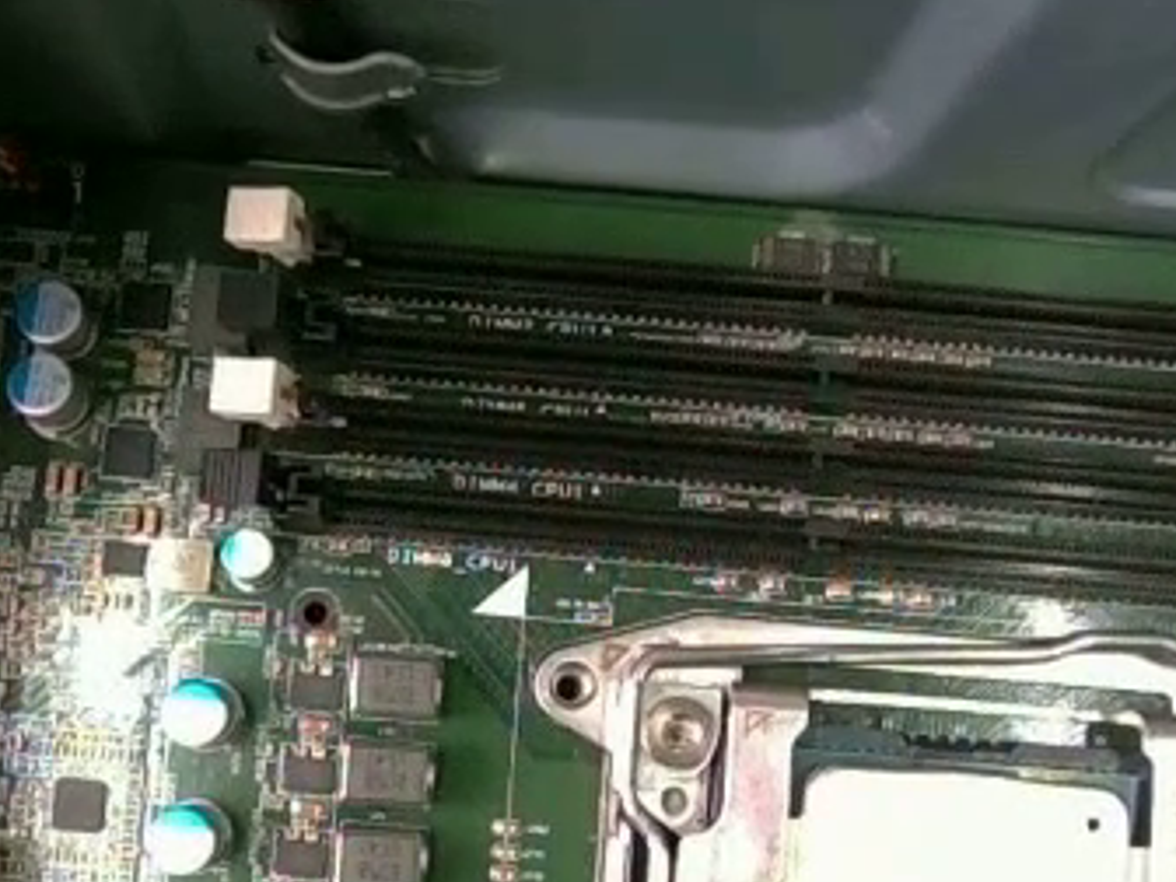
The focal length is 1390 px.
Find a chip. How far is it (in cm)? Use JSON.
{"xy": [393, 684], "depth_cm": 16.4}
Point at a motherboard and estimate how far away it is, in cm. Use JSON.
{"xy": [176, 561], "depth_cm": 17.1}
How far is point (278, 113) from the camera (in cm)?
16.7
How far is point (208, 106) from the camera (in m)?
0.166
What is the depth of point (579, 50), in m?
0.153
